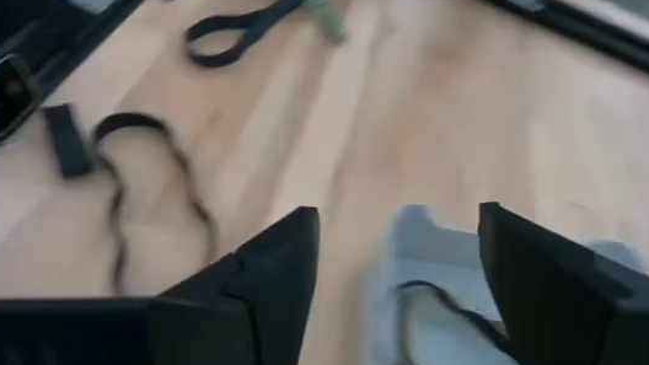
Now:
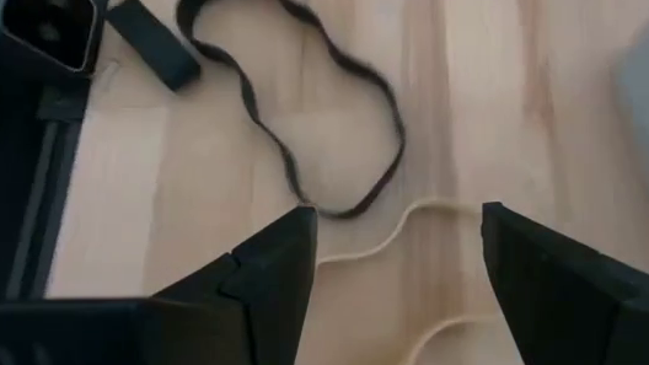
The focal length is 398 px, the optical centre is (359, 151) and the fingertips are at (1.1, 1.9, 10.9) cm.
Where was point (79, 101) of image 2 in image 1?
out of view
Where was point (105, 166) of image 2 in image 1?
out of view
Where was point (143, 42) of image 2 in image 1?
[60, 136]
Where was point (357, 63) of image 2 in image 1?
[201, 209]
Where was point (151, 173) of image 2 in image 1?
[5, 228]
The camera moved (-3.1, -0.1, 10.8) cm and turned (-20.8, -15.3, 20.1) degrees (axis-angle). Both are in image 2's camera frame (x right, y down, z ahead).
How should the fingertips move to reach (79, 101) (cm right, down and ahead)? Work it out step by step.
In image 1: out of view, so can't triangulate
Estimated depth ≈ 20.2 cm
Right of the camera ≈ -14.4 cm
Down from the camera ≈ -2.6 cm
From the fingertips = (right, down, depth) − fingertips = (-14.4, -2.6, 20.2) − (1.1, 1.9, 10.9) = (-15.5, -4.5, 9.3) cm
Would the fingertips close on that exact spot? no
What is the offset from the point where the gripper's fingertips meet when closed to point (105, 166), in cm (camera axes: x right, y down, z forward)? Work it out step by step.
In image 1: out of view, so can't triangulate
Estimated depth ≈ 19.3 cm
Right of the camera ≈ -12.5 cm
Down from the camera ≈ 0.7 cm
From the fingertips = (right, down, depth) − fingertips = (-12.5, 0.7, 19.3) − (1.1, 1.9, 10.9) = (-13.6, -1.2, 8.4) cm
Would the fingertips close on that exact spot? no
